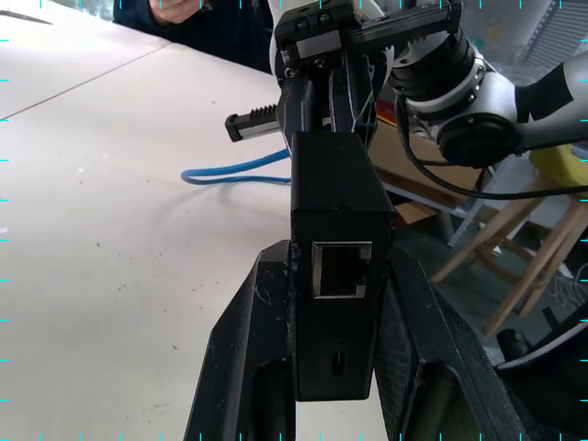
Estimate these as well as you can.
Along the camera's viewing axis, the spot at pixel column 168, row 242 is 263 mm out.
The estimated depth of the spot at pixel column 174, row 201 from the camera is 300 mm.
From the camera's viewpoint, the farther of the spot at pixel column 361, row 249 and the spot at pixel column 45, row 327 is the spot at pixel column 45, row 327.
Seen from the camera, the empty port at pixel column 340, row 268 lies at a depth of 75 mm.
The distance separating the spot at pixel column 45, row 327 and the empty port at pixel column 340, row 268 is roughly 186 mm.
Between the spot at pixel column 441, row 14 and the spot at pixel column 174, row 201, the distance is 230 mm.
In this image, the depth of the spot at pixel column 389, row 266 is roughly 77 mm.
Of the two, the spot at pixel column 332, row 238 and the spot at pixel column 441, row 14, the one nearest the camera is the spot at pixel column 332, row 238.
